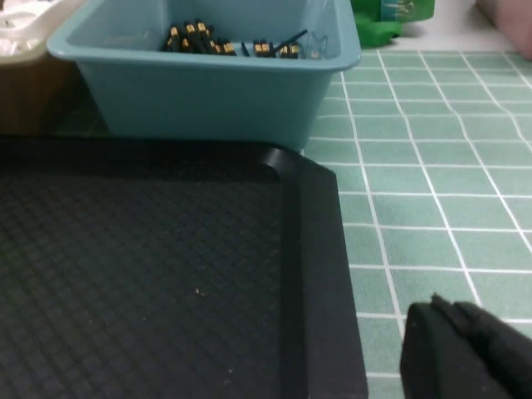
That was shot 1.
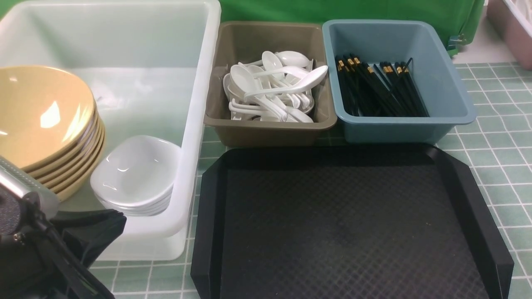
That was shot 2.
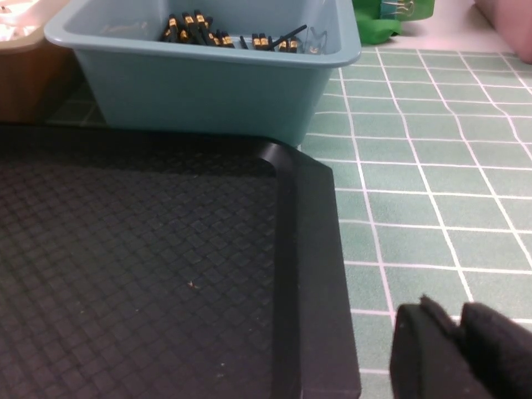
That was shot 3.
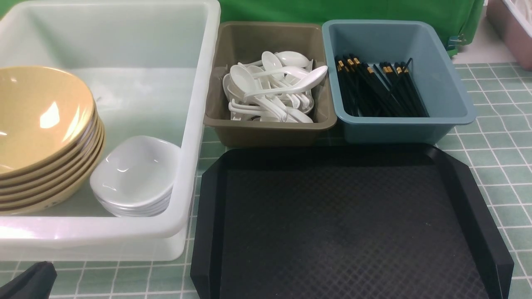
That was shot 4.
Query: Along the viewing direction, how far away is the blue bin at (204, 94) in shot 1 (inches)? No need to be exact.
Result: 15in
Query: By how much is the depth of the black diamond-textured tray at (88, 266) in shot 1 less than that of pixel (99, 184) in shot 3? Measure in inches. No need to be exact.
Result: 2in
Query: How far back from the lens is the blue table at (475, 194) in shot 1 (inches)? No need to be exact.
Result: 15in
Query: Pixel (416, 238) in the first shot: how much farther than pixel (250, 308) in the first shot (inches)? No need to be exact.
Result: 2in
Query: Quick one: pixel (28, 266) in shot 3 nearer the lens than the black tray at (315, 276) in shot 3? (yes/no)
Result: No
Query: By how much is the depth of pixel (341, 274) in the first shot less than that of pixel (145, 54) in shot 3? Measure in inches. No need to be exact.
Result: 3in
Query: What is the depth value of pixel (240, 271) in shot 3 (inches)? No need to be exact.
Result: 12in
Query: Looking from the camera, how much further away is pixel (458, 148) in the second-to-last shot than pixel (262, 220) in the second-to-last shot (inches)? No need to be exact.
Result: 4in
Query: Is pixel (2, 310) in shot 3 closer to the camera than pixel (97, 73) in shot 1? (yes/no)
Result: Yes
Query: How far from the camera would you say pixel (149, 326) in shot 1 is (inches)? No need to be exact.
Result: 11in
